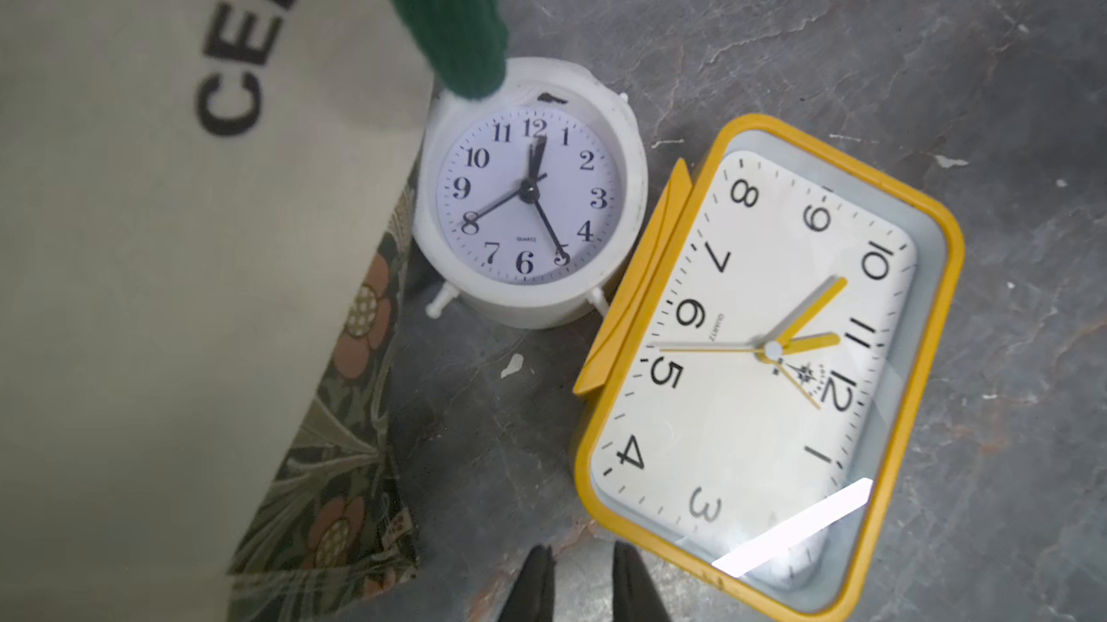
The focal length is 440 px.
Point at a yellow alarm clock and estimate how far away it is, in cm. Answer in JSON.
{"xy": [763, 376], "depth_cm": 15.8}
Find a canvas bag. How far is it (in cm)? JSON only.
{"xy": [132, 255], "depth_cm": 6.2}
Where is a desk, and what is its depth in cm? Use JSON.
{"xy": [981, 85], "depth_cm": 21.5}
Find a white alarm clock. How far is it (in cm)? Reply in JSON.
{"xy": [529, 193], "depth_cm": 16.0}
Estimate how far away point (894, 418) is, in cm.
14.8
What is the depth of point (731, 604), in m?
0.171
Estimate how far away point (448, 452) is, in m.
0.173
